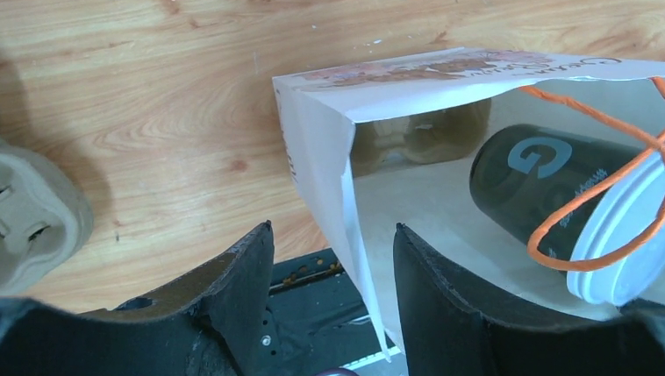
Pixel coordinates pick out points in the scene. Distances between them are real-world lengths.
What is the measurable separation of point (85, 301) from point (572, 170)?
43.7cm

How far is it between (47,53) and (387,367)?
49.8cm

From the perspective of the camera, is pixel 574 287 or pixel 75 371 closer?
pixel 75 371

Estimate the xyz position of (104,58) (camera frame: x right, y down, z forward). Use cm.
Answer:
(-21.0, -12.0, 34.8)

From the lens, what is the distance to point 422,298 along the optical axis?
0.325ft

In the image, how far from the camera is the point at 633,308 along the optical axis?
0.196 metres

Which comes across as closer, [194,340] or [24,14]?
[194,340]

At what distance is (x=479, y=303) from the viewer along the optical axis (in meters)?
0.076

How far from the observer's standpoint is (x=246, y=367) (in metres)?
0.102

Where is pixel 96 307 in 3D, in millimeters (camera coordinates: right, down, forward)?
(-241, 122, 385)

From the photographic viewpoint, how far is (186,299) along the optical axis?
3.02 inches

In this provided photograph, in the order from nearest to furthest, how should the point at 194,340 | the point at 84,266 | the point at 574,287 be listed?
the point at 194,340 → the point at 574,287 → the point at 84,266

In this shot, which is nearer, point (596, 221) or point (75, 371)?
point (75, 371)

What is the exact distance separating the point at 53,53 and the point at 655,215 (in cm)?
45.2

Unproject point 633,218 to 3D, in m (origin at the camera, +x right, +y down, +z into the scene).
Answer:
(0.138, 0.014, 0.170)

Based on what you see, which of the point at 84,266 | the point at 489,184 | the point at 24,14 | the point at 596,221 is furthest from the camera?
the point at 84,266

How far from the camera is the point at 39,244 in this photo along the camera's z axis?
0.316 metres

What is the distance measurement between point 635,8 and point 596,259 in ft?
1.604

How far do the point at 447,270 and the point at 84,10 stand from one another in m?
0.393

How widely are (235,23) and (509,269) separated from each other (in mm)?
326

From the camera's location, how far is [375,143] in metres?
0.391

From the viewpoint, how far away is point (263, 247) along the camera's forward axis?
0.406 ft

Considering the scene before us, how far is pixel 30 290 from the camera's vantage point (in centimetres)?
36.7
